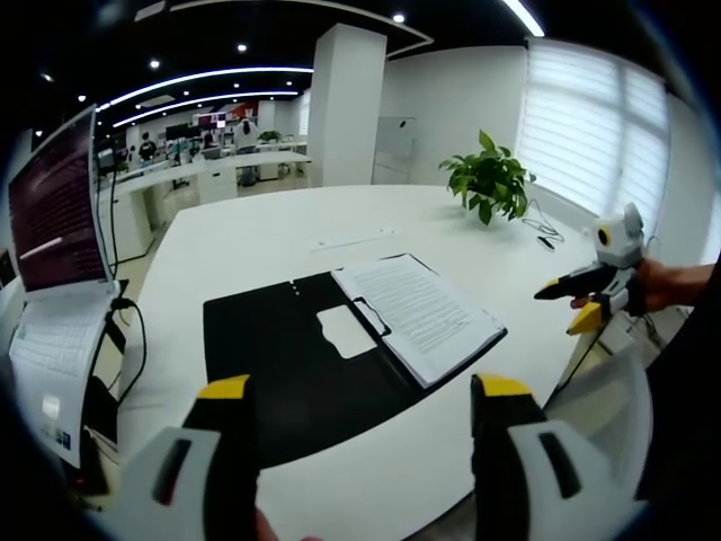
> I need to know: is pixel [355, 115] over 1 metre from the camera? (Y/N)
Y
> I need to know: is the folder at [283, 351] over 0.14 metres from the camera? (Y/N)
Y
> I need to know: is pixel [293, 145] over 7 metres from the camera? (Y/N)
N
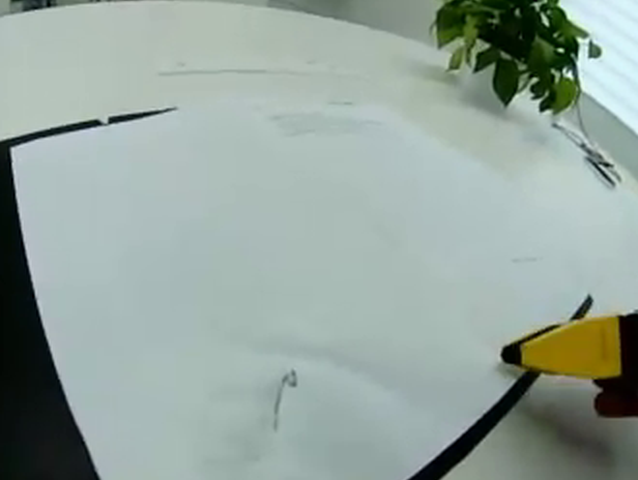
> I need to know: is pixel [4, 225] over 0.28 metres from the camera? (Y/N)
N
> I need to know: is the potted plant at [513, 28] over 0.99 metres from the camera? (Y/N)
N
> I need to know: is pixel [463, 14] over 0.98 metres from the camera? (Y/N)
N
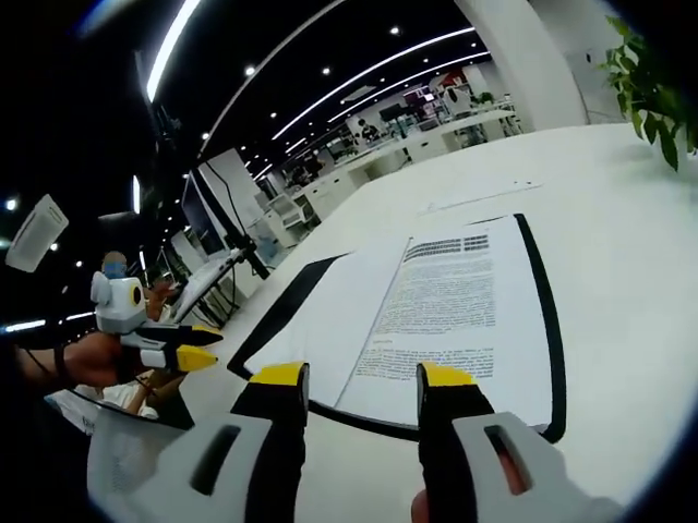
> I need to know: is the printed page at [458, 300] over 0.4 metres from the camera? (Y/N)
N
> I need to know: is pixel [272, 210] over 8 metres from the camera? (Y/N)
N
> I need to know: is pixel [409, 250] over 0.73 metres from the camera? (Y/N)
N
